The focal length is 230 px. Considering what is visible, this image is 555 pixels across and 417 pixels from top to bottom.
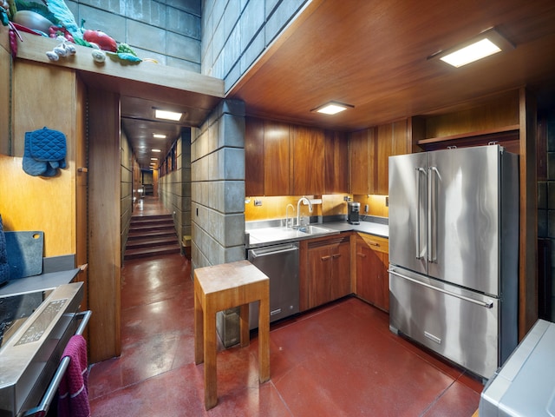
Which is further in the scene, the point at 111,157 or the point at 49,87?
the point at 111,157

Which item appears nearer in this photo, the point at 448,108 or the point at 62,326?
the point at 62,326

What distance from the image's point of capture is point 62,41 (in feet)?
5.37

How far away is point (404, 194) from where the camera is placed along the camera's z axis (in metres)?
2.31

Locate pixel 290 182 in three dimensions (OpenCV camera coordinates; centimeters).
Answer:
(17, -33, 304)

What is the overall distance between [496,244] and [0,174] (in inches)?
137

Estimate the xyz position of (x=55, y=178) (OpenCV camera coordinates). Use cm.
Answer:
(-155, -21, 164)

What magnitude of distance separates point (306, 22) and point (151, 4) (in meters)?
3.48

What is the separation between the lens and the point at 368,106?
245 centimetres

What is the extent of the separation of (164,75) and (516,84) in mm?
2859

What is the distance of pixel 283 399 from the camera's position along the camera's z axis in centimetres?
171

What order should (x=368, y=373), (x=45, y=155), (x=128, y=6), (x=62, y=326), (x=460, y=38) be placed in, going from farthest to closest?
(x=128, y=6)
(x=368, y=373)
(x=45, y=155)
(x=460, y=38)
(x=62, y=326)

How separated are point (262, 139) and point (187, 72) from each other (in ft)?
3.42

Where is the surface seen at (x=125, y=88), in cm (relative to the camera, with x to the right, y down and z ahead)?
(-128, -101, 197)

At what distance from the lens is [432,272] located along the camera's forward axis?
2107mm

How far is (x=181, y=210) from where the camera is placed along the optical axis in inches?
211

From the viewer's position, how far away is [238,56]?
187 centimetres

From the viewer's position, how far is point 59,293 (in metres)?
1.25

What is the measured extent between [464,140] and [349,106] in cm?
130

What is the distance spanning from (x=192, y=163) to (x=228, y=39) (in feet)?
6.25

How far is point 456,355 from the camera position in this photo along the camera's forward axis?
196 cm

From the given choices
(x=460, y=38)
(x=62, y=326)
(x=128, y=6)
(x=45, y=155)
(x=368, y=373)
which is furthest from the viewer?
(x=128, y=6)

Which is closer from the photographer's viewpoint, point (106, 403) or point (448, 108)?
point (106, 403)
